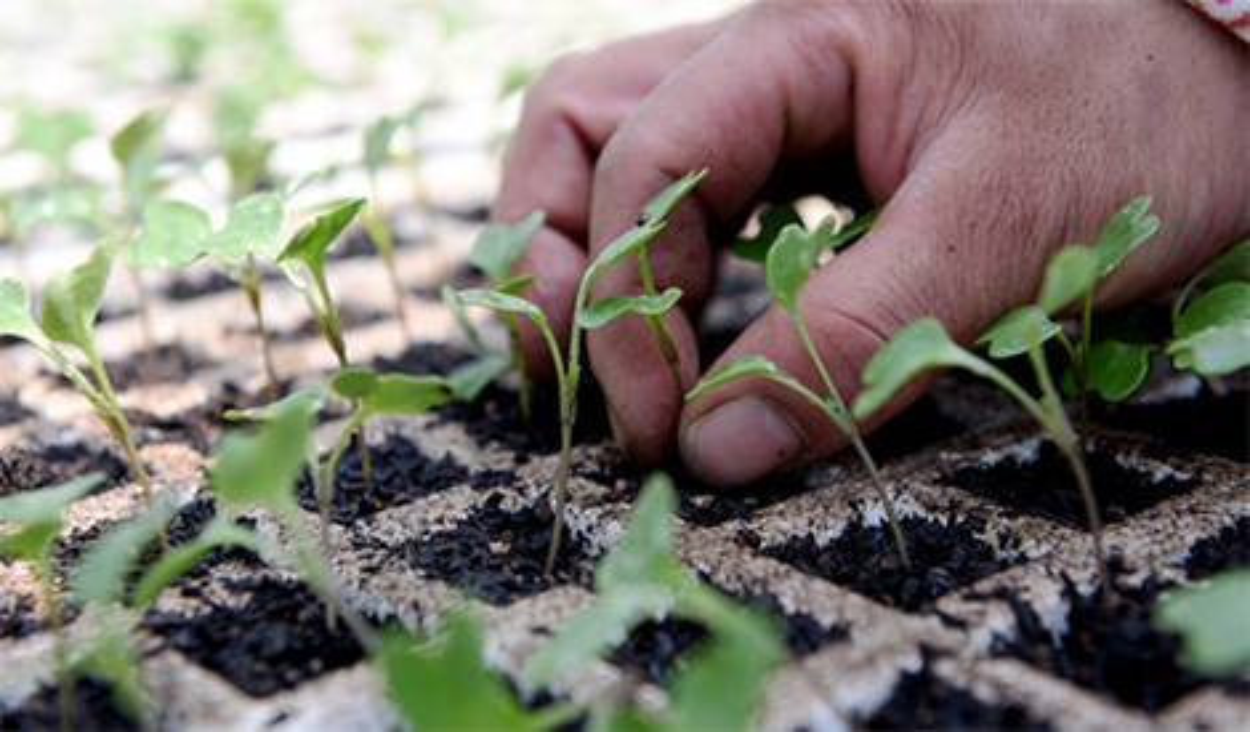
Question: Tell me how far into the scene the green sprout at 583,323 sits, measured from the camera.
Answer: Approx. 0.265 meters.

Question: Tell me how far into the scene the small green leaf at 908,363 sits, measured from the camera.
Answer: Approx. 0.226 meters.

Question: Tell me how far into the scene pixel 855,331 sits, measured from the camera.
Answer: Approx. 0.284 meters.

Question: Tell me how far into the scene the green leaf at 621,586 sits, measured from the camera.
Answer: Approx. 0.211 meters.

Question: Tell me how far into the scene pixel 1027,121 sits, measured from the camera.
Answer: Approx. 0.292 meters.

